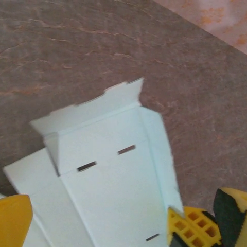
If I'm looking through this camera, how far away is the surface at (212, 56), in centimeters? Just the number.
49.2

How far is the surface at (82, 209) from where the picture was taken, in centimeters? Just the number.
21.8

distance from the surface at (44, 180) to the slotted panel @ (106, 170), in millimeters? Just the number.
63

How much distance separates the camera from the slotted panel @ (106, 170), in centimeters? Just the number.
21.7

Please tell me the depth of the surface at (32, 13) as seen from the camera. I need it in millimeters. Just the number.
275

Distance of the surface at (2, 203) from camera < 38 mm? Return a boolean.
false

